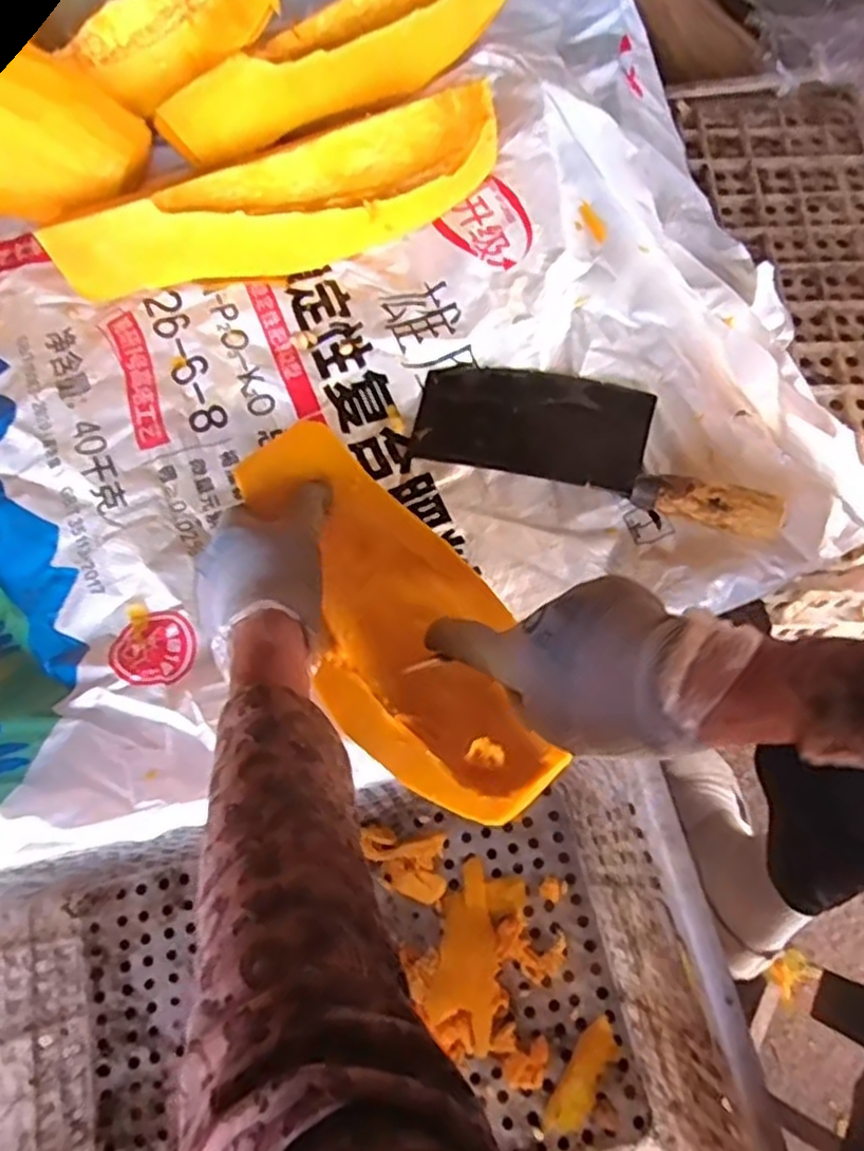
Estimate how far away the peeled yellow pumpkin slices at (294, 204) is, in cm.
61.0
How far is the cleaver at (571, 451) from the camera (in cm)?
55.6
